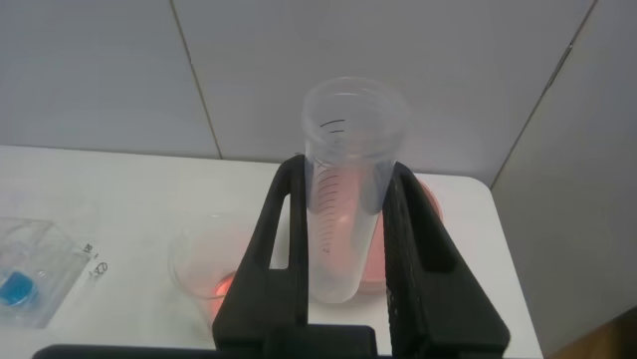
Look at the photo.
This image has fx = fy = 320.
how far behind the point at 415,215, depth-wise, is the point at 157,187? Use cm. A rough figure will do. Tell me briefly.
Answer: About 36 centimeters.
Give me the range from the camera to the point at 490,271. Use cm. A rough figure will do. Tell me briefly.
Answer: Around 36 centimeters.
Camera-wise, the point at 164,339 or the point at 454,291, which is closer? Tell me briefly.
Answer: The point at 454,291 is closer.
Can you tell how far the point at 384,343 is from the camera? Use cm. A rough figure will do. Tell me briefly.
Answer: Its depth is about 31 centimeters.
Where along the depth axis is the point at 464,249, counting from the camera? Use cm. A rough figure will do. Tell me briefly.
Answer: The depth is 38 centimeters.
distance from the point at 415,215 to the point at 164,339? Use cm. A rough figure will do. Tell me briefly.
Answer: It comes to 32 centimeters.
